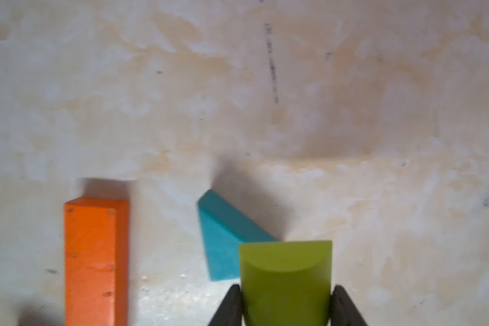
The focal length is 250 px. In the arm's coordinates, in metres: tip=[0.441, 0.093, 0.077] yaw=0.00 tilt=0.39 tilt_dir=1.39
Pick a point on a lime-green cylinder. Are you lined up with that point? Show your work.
Lime-green cylinder: at (285, 265)
Where the gripper would land: (278, 304)
Offset right in the picture ≈ 0.002 m
Offset up in the picture ≈ 0.018 m
Picture right, in the arm's axes = (cos(yaw), sin(yaw)) = (cos(0.00), sin(0.00)) = (1.000, 0.000)
Picture up, in the arm's axes = (-sin(yaw), cos(yaw)) = (0.000, 1.000)
Move = offset right · picture right + offset up · picture up = 0.002 · (1.000, 0.000) + 0.018 · (0.000, 1.000) = (0.002, 0.018) m
New position = tip + move = (0.441, 0.093) + (0.002, 0.018) = (0.443, 0.111) m
Distance to move = √(0.002² + 0.018²) = 0.018 m
Lined up (within 0.02 m)? 0.018 < 0.02, so yes
